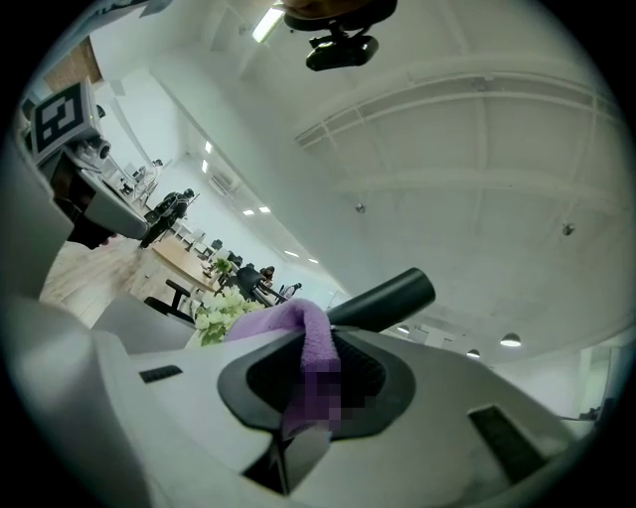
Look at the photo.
1. Relative to the camera, is the surface at [383, 242] farther off than the surface at [185, 267]?
Options: No | Yes
Yes
2. Which lies at the greater depth: the surface at [333, 157] or the surface at [365, 324]?
Options: the surface at [365, 324] | the surface at [333, 157]
the surface at [333, 157]
3. Measure the surface at [395, 177] to the surface at [185, 267], straight line.
Options: 3.1 m | 1.9 m
3.1 m
4. I wonder if the surface at [243, 136] is further away from the camera than the surface at [318, 235].
Options: Yes | No
No
5. Distance of the surface at [395, 177] from camera < 5 m?
Options: No | Yes
Yes
